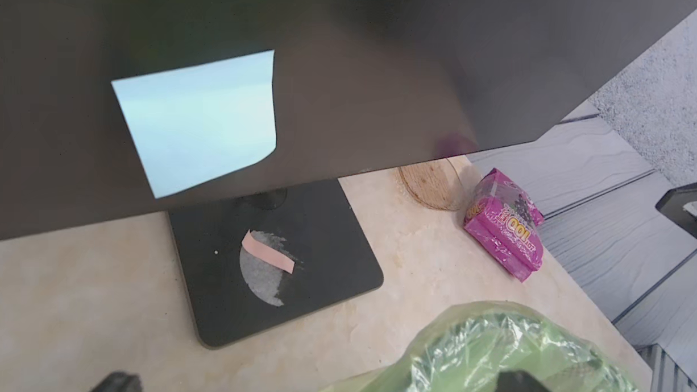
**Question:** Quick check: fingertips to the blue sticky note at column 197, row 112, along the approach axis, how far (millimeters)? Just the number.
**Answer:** 121

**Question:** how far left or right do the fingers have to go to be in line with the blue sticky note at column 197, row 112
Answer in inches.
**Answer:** left: 2.1

